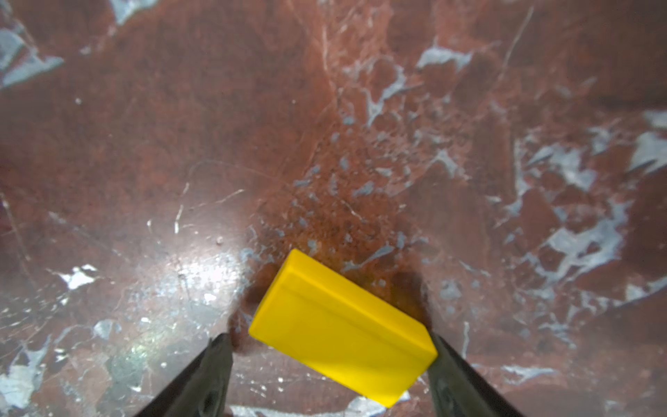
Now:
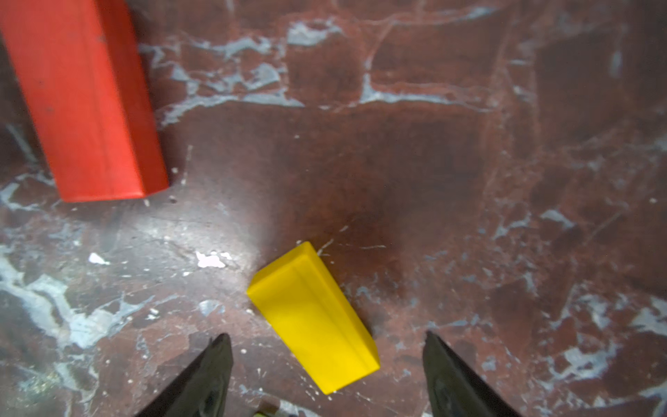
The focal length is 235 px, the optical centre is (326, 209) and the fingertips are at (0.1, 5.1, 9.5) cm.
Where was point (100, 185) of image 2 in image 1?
out of view
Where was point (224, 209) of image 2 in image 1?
[58, 217]
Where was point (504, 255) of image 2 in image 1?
[395, 141]
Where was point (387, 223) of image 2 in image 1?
[231, 160]
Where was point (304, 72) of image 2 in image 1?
[42, 18]
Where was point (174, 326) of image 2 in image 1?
[86, 360]
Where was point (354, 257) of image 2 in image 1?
[217, 217]
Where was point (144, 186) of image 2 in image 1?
out of view
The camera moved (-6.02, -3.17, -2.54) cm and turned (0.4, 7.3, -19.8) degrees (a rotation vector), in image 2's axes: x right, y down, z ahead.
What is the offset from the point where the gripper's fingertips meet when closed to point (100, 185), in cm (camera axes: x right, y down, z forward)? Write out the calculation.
In image 1: out of view, so can't triangulate
Depth by eye ≈ 8.0 cm
Right of the camera = (x − centre x) × depth ÷ focal length = (100 − 326) × 8.0 ÷ 235 = -7.7 cm
Down from the camera = (y − centre y) × depth ÷ focal length = (185 − 209) × 8.0 ÷ 235 = -0.8 cm
From the fingertips = (right, down, depth) − fingertips = (-7.7, -0.8, 8.0) − (0.1, 5.1, 9.5) = (-7.8, -5.9, -1.5) cm
If I closed now, would that point be between the fingertips? no
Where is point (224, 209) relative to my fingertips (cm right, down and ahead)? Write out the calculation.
In image 1: (58, 217)
Lens distortion: small
With the camera's turn undone = (58, 217) rotated by (-0.4, -7.3, 19.8) degrees = (-6, 107)
Disparity in x = -6 − 224 = -230 px
Pixels from centre = -6 − 326 = -332 px
Depth = (focal length × move right − pixels from centre × move ahead) ÷ disparity = (235 × (-6.02) − (-332) × (-2.54)) ÷ (-230) = (-1414.7 − 843.28) ÷ (-230) = -2257.98 ÷ (-230) = 9.8 cm
Right of the camera = (x − centre x) × depth ÷ focal length = (224 − 326) × 9.8 ÷ 235 = -4.3 cm
Down from the camera = (y − centre y) × depth ÷ focal length = (209 − 209) × 9.8 ÷ 235 = 0.0 cm
From the fingertips = (right, down, depth) − fingertips = (-4.3, 0.0, 9.8) − (0.1, 5.1, 9.5) = (-4.4, -5.1, 0.3) cm
If I closed now, would that point be between the fingertips? no
